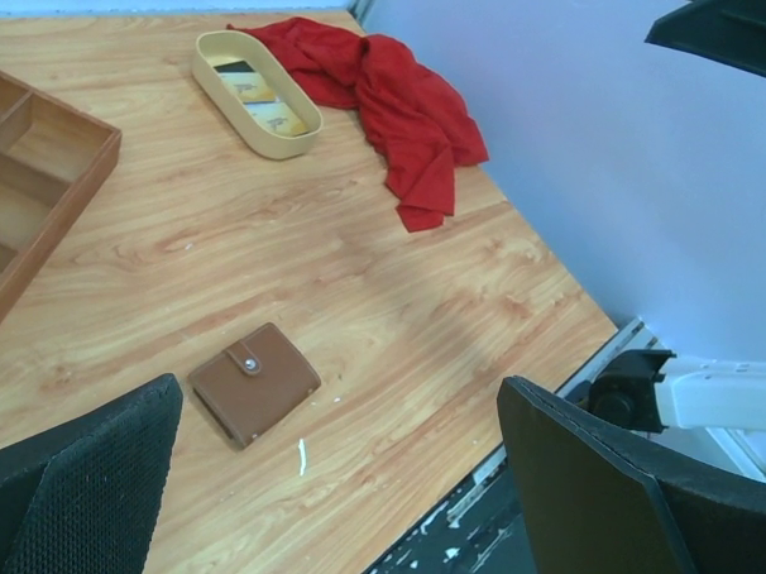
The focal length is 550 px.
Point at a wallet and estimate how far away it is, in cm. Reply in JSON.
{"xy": [258, 378], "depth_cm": 49.7}
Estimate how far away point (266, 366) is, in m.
0.508
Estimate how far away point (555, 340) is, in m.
0.737
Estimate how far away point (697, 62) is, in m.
0.678
